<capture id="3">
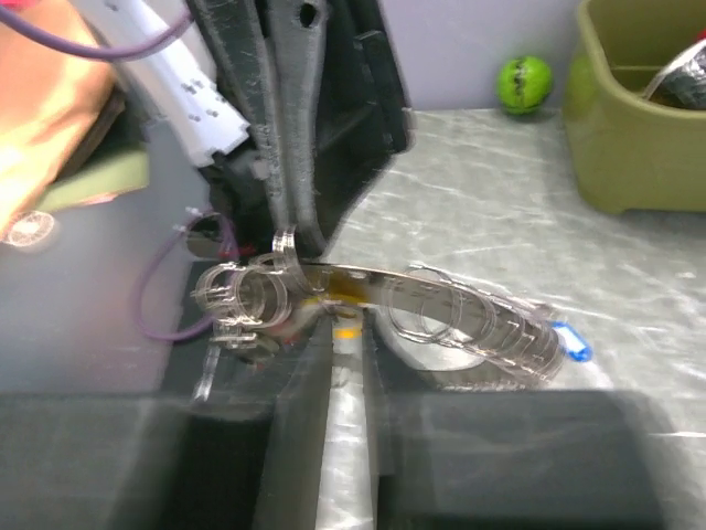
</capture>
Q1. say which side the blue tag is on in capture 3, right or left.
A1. right

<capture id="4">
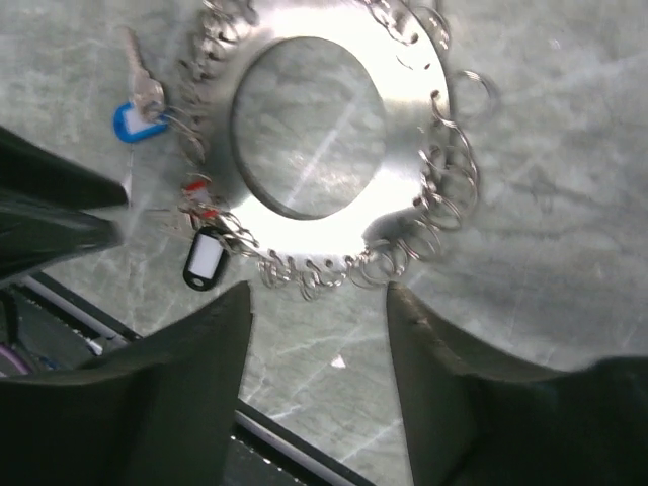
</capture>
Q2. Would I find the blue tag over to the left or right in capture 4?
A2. left

